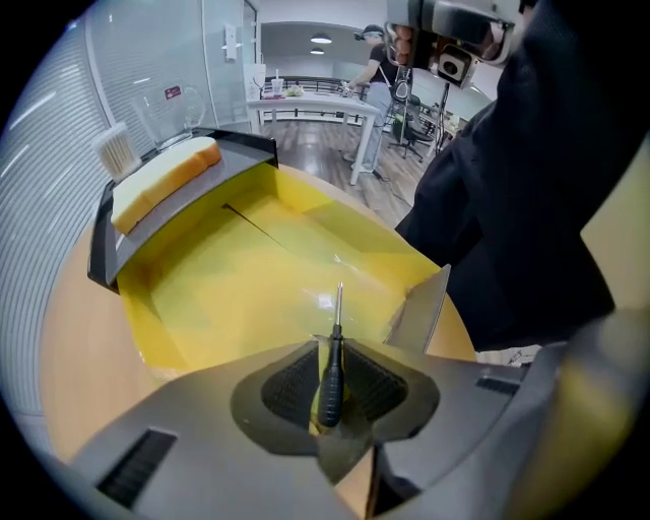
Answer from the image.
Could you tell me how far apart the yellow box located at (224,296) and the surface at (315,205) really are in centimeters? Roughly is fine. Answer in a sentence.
It comes to 12 centimetres.

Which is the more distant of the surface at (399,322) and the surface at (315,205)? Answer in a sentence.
My answer is the surface at (315,205).

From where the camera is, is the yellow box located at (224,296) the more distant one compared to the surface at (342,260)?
no

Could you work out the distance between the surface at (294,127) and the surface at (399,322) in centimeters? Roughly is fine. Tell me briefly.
Best guess: 309 centimetres.

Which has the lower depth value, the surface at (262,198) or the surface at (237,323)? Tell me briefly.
The surface at (237,323), I think.

